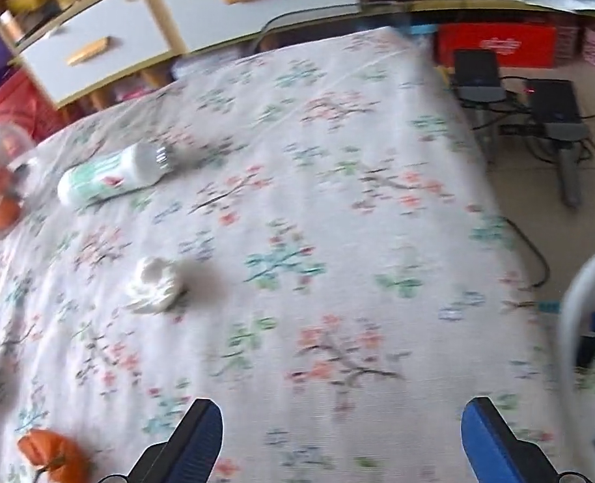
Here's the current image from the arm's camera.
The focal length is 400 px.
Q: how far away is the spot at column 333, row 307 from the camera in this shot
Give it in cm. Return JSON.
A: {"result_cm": 21.1}
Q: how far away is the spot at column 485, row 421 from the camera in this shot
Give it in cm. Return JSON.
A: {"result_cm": 8.6}
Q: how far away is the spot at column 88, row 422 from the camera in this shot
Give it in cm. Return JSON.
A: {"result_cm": 21.2}
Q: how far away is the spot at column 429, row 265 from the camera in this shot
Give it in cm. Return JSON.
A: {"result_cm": 20.9}
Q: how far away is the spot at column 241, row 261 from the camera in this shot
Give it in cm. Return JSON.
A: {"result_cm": 24.7}
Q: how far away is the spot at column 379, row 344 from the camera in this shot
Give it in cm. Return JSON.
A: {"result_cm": 19.2}
